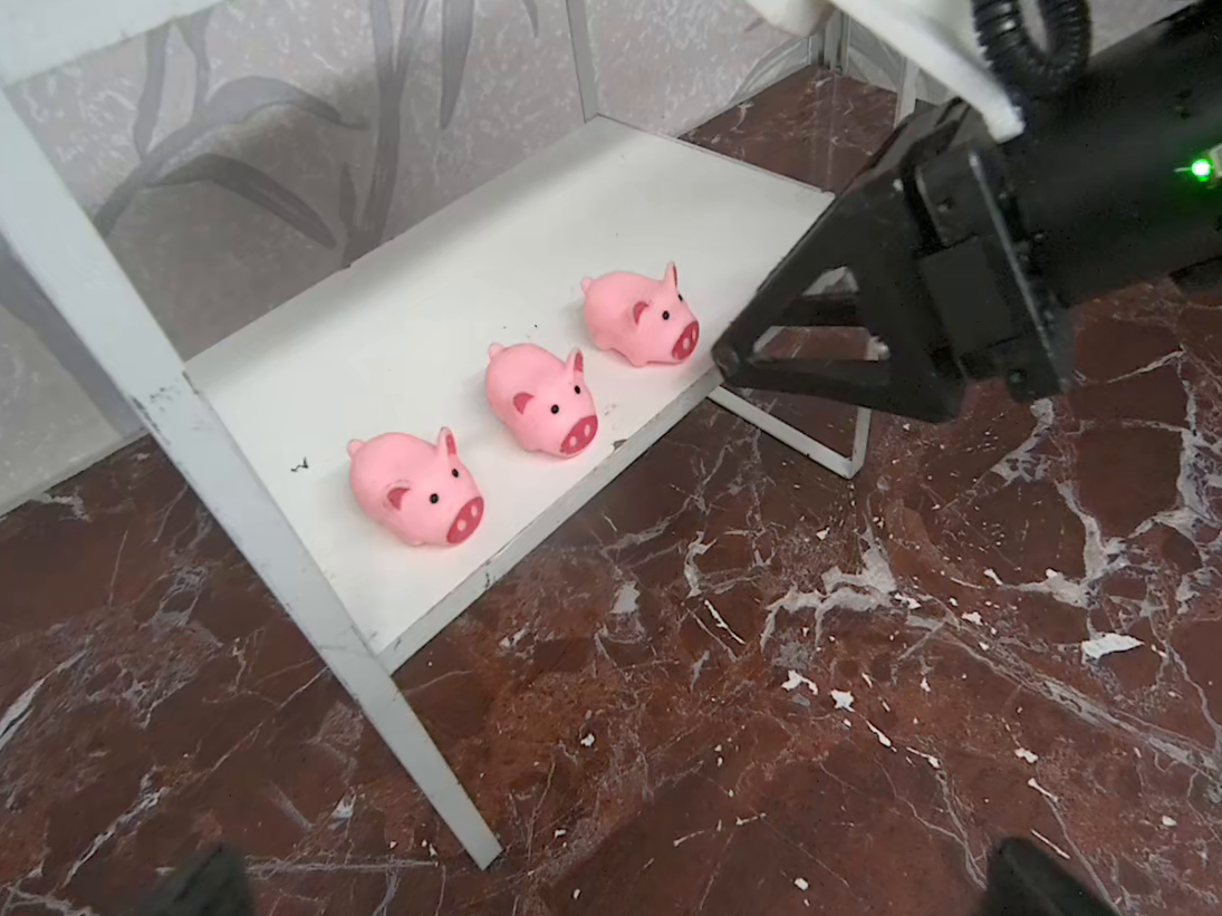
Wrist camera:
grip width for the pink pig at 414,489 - 4.0 cm.
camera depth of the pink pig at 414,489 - 24.2 cm.
